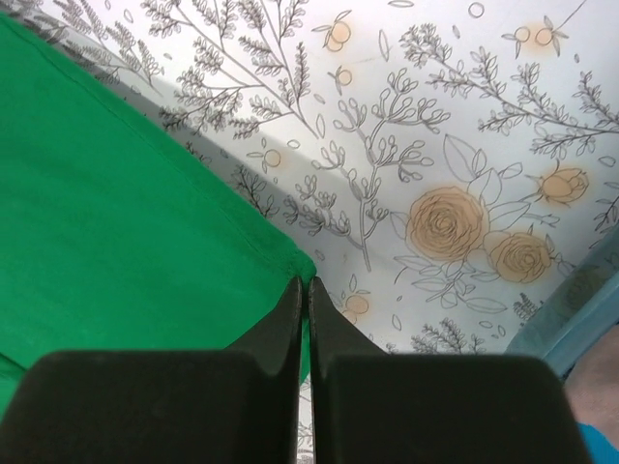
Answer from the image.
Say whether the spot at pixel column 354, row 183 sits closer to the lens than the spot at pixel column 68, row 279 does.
yes

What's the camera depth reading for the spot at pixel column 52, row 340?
26.7 cm

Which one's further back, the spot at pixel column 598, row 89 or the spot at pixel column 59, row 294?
the spot at pixel column 59, row 294

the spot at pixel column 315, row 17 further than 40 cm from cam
no

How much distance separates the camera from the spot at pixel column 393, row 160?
19.1 cm

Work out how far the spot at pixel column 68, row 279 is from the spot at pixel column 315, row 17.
21.9 cm

